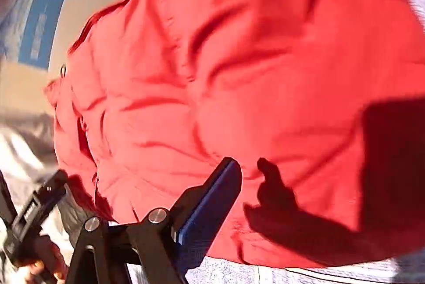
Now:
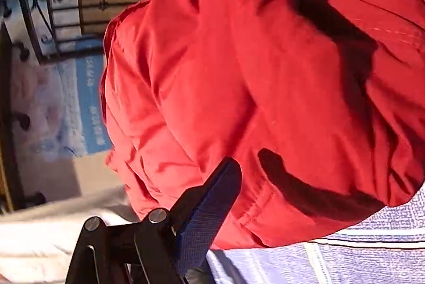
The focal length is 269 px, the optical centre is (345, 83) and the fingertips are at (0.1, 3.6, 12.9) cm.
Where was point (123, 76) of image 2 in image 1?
[148, 26]
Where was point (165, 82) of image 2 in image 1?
[235, 71]
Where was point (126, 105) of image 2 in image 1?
[135, 59]
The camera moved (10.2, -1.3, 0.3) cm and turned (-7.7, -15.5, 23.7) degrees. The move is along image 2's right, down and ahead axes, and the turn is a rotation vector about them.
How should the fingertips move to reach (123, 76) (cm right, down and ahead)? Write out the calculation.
Match in image 1: (148, 26)
Lens distortion: too large to triangulate
Depth by eye ≈ 19.3 cm
Right of the camera ≈ -21.2 cm
Down from the camera ≈ -0.7 cm
Offset = (right, down, depth) − fingertips = (-21.2, -0.7, 19.3) − (0.1, 3.6, 12.9) = (-21.3, -4.3, 6.4) cm
Would the fingertips close on that exact spot? no
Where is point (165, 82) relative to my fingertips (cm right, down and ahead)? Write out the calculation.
Match in image 1: (235, 71)
Lens distortion: too large to triangulate
Depth by eye ≈ 17.0 cm
Right of the camera ≈ -13.5 cm
Down from the camera ≈ -0.1 cm
Offset = (right, down, depth) − fingertips = (-13.5, -0.1, 17.0) − (0.1, 3.6, 12.9) = (-13.6, -3.7, 4.1) cm
Would the fingertips close on that exact spot? no
